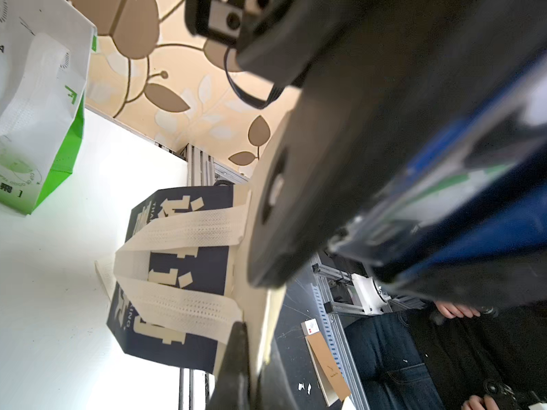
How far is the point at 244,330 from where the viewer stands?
8.5 centimetres

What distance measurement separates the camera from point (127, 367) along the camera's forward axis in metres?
0.297

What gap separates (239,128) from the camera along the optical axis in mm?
665

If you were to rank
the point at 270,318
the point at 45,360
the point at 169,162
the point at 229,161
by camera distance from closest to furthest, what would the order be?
the point at 270,318 < the point at 45,360 < the point at 169,162 < the point at 229,161

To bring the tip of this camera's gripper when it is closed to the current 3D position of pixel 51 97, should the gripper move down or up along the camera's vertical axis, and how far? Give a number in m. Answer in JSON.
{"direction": "up", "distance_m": 0.160}

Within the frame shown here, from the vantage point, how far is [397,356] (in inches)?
32.71

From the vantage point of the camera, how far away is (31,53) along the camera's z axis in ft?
0.665

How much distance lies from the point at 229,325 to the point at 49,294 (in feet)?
0.962

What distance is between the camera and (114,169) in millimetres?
429

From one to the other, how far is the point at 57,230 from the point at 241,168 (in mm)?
541

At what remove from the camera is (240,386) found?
63mm

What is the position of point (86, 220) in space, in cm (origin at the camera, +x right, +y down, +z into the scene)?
(-30.6, 2.4, 34.5)

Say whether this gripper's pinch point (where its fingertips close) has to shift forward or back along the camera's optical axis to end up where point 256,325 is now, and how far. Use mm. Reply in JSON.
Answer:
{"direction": "back", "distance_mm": 17}

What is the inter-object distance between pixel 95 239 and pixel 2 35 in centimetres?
25.5

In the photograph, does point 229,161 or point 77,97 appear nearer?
point 77,97

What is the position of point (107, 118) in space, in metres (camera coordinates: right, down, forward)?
(-0.422, -0.207, 0.543)

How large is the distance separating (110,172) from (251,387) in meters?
0.486

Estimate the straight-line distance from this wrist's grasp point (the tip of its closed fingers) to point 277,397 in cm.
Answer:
3.6

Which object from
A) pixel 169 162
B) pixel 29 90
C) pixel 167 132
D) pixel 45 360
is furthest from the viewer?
pixel 167 132

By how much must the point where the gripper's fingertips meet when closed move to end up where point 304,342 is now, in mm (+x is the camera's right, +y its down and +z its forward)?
(85, 278, 499)

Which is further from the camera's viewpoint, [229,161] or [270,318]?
[229,161]

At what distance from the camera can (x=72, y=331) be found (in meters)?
0.272

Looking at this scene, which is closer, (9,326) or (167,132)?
(9,326)

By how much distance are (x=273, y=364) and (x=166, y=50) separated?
59.7cm

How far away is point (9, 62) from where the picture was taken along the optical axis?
199 mm

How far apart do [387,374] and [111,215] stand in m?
0.957

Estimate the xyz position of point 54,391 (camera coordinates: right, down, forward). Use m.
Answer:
(-0.249, 0.199, 0.237)
